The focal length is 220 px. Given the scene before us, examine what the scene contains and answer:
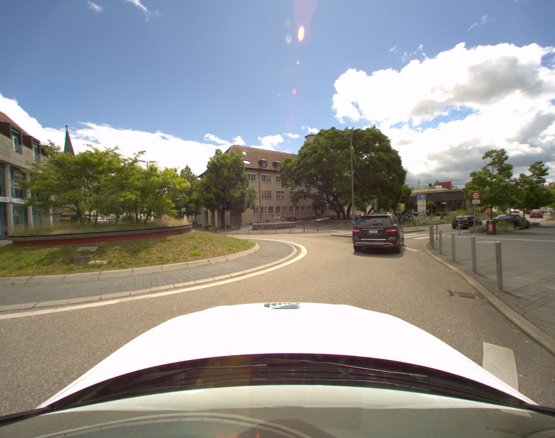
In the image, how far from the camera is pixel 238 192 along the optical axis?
33045 mm

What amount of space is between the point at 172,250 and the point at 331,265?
5827 millimetres

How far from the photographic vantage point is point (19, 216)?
26307 mm

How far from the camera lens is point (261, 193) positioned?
4756 centimetres

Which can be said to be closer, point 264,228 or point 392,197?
point 264,228

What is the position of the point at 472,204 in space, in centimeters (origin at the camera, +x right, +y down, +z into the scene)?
(1755, -126, 1995)

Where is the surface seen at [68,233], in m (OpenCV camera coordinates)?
(-7.40, 0.50, 7.92)

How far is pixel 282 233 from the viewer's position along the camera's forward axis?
24.6m

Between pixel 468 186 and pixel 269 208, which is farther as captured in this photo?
pixel 269 208

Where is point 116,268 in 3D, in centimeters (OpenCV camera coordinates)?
(-488, 147, 677)

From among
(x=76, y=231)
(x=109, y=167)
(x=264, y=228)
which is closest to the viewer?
(x=76, y=231)

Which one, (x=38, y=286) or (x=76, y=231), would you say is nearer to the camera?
(x=38, y=286)

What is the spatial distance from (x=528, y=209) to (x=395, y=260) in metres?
40.3

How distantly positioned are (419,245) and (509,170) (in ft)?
123

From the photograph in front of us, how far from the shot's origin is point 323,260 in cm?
833

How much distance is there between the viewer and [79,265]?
22.1 ft

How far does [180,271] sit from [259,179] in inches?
1639

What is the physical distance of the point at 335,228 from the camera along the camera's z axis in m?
27.4

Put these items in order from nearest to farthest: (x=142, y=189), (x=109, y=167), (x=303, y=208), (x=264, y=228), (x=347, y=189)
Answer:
1. (x=142, y=189)
2. (x=109, y=167)
3. (x=264, y=228)
4. (x=347, y=189)
5. (x=303, y=208)

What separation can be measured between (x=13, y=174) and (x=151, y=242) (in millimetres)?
25797

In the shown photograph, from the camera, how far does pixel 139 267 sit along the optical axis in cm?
697

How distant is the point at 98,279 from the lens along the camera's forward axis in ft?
20.0

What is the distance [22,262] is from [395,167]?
39775mm
